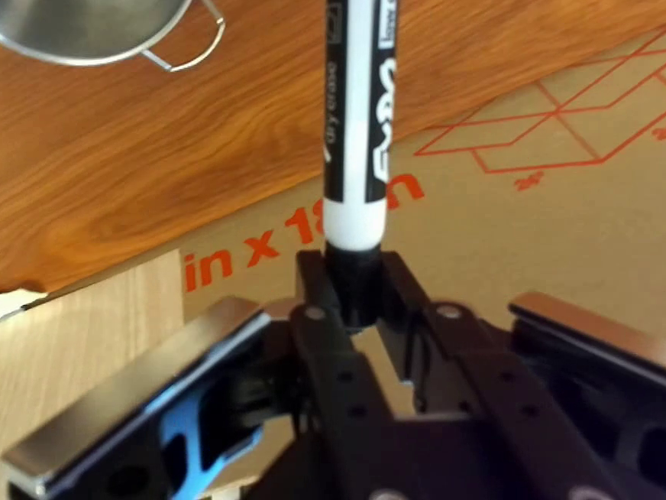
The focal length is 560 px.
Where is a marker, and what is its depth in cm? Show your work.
Location: (345, 158)
Edge pixels: (325, 122), (391, 124)
Size in pixels = sqrt((391 - 325)^2 + (124 - 122)^2) = 66 px
True size: about 1.6 cm
Distance = focal length * true size / size in pixels = 560 * 1.6 / 66 = 13.6 cm
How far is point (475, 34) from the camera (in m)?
0.298
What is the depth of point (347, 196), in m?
0.149
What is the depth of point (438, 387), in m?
0.116
